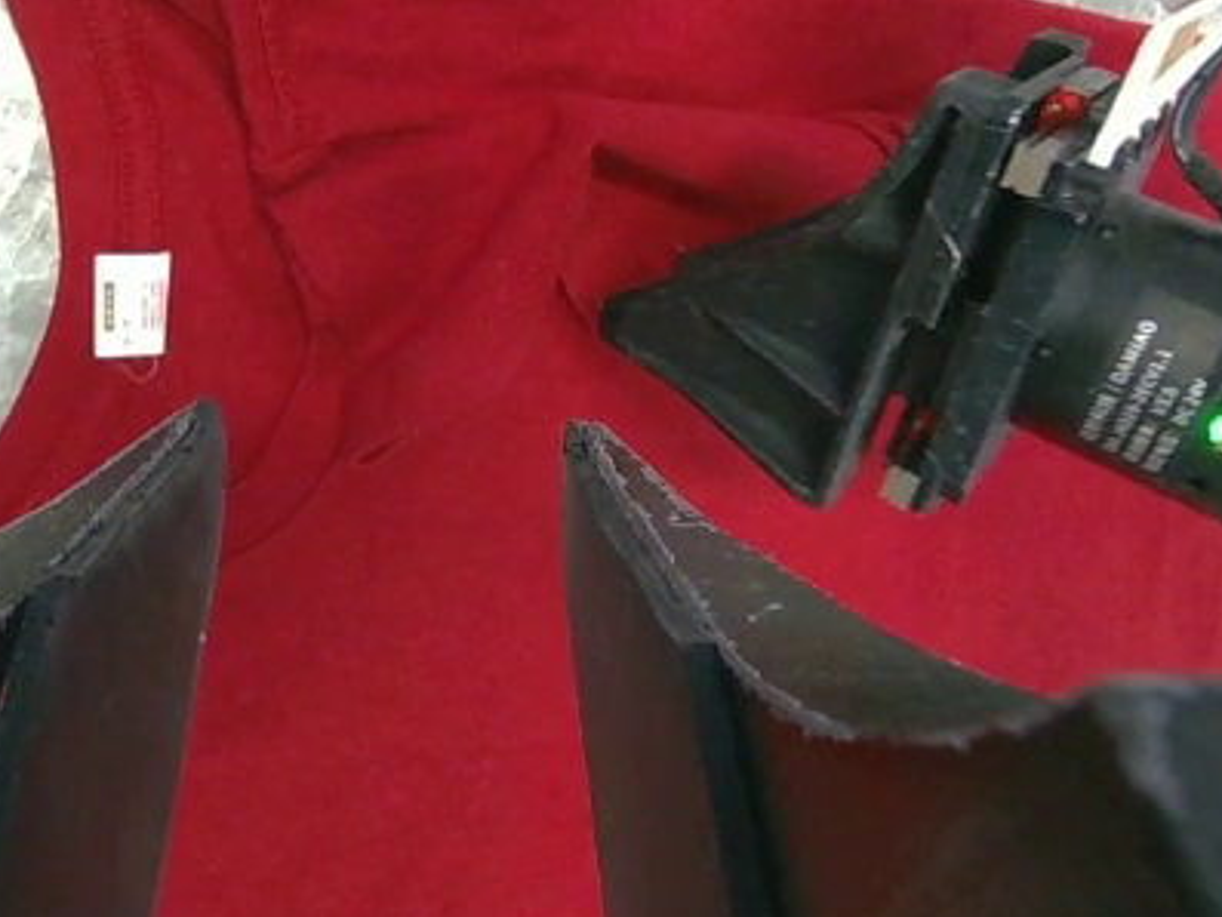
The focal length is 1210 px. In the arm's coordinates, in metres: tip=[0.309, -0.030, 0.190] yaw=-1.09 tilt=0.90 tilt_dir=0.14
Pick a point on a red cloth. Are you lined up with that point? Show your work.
Red cloth: at (420, 100)
Going straight down, the gripper lands at: (156, 332)
Error right in the picture ≈ 0.070 m
Error up in the picture ≈ 0.063 m
Picture right, in the arm's axes = (cos(yaw), sin(yaw)) = (cos(-1.09), sin(-1.09)) = (0.462, -0.887)
Picture up, in the arm's axes = (-sin(yaw), cos(yaw)) = (0.887, 0.462)
Move = error right × picture right + error up × picture up = 0.070 × (0.462, -0.887) + 0.063 × (0.887, 0.462) = (0.088, -0.033) m
New position = tip + move = (0.309, -0.030) + (0.088, -0.033) = (0.397, -0.063) m
Length of the move = √(0.088² + (-0.033)²) = 0.094 m
Lined up (within 0.02 m)? 0.094 ≥ 0.02, so no
